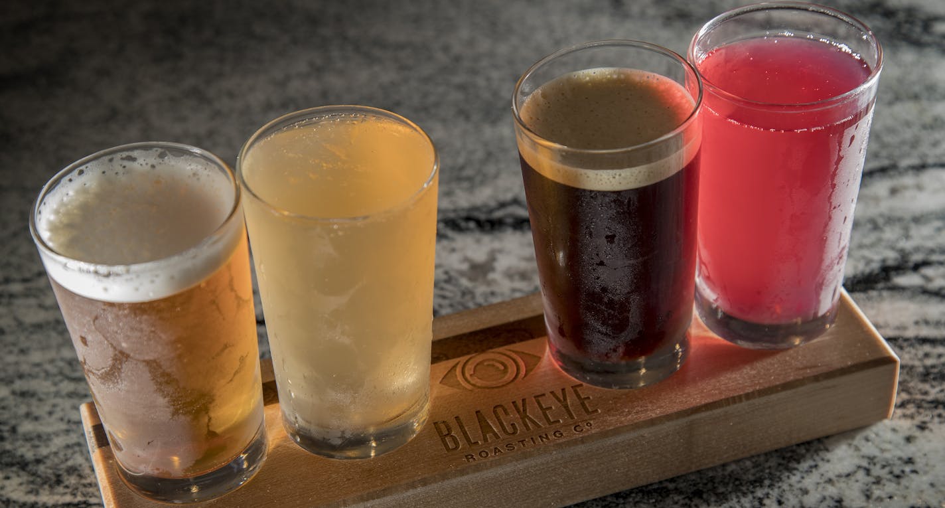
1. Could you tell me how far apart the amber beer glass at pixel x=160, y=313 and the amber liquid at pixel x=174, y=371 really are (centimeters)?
2.3 centimeters.
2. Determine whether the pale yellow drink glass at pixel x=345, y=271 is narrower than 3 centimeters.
No.
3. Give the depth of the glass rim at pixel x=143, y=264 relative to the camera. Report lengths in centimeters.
51.4 centimeters.
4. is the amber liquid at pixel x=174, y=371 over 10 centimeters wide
No.
